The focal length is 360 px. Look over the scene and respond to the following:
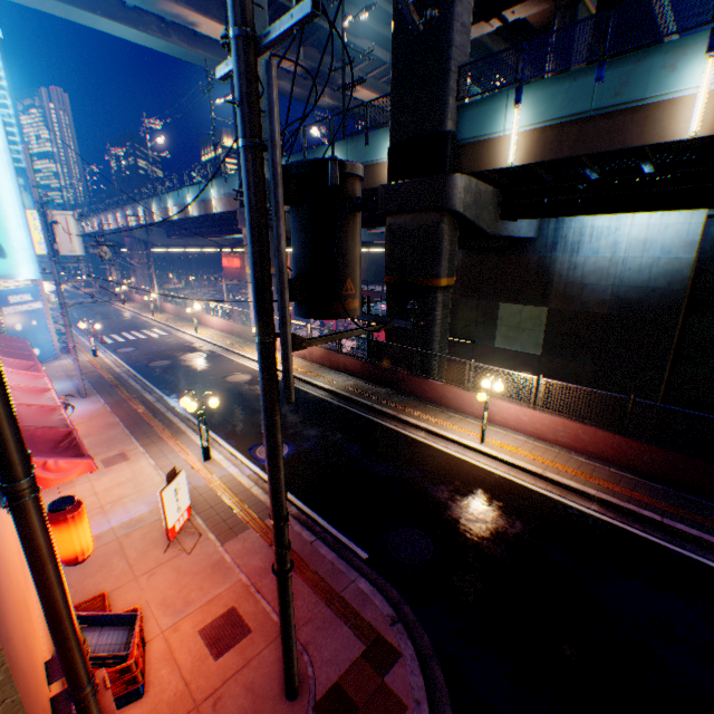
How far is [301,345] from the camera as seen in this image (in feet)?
13.5

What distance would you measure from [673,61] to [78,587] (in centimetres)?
1933

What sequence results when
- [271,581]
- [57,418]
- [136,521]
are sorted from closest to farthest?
[57,418] < [271,581] < [136,521]

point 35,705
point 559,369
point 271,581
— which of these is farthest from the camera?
point 559,369

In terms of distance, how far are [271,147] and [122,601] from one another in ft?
27.0

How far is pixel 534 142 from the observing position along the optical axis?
12695 millimetres

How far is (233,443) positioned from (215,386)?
6.11 meters

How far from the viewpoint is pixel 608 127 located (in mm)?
11203

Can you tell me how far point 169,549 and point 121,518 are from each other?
6.31 feet

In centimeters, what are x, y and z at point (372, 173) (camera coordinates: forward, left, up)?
(1798, -76, 925)

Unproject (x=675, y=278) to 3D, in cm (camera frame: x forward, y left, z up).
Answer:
(1734, -1547, 382)

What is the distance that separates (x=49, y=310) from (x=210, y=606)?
890 inches

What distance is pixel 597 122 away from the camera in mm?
11367

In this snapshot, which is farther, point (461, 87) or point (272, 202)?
point (461, 87)

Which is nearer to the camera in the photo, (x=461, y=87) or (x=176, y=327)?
(x=461, y=87)

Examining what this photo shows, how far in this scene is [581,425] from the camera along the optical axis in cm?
1134

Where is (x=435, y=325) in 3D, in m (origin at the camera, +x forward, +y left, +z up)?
(16.55, -3.65, 1.47)

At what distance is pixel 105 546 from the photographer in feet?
26.2

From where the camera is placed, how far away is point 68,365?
20500 mm

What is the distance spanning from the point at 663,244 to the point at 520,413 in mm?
12709

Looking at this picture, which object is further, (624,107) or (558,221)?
(558,221)

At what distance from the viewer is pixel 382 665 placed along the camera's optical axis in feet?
18.6

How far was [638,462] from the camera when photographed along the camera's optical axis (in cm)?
1045
